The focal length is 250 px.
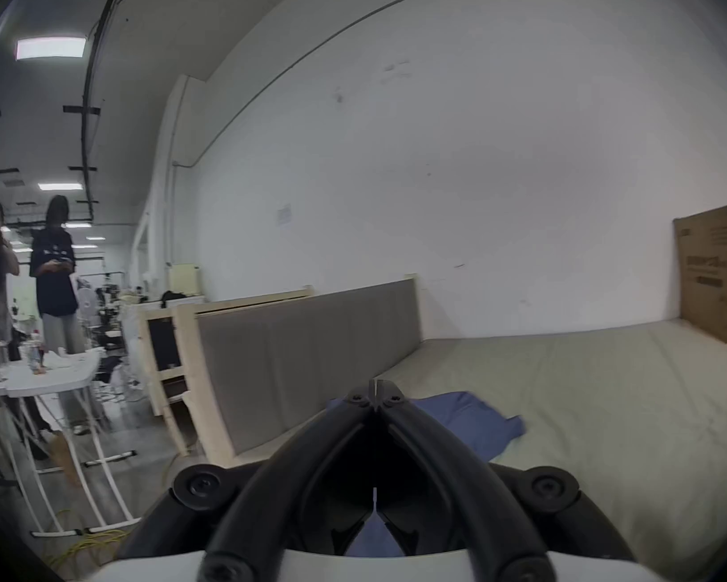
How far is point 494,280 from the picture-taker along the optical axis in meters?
1.188

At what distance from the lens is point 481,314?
1245 mm

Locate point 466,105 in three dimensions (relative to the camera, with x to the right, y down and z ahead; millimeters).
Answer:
(583, -1063, 1107)

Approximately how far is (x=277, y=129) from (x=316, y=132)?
1.979ft

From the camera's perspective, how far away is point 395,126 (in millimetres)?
1379

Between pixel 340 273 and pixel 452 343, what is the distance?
0.906 meters

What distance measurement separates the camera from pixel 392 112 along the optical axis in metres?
1.375

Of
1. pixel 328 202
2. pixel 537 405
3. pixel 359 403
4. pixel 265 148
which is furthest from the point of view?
pixel 265 148

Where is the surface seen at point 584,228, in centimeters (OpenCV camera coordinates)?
(106.5, -28.5, 87.7)

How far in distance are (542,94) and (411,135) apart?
841 millimetres

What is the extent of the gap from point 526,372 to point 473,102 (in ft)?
4.633

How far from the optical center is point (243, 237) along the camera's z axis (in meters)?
2.478

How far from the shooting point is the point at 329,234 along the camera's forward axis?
1.780 m

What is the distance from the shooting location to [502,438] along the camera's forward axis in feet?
1.401

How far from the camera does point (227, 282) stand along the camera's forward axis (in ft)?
9.257

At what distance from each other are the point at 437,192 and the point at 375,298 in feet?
2.409

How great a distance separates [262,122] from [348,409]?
2.995 metres

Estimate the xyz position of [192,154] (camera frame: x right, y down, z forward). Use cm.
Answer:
(-313.5, -239.0, 344.8)

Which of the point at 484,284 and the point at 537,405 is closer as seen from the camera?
the point at 537,405

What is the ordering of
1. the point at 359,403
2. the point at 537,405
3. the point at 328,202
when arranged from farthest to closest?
the point at 328,202
the point at 537,405
the point at 359,403

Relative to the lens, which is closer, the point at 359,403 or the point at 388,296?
the point at 359,403

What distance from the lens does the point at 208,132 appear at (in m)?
3.088

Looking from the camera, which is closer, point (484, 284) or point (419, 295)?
point (484, 284)
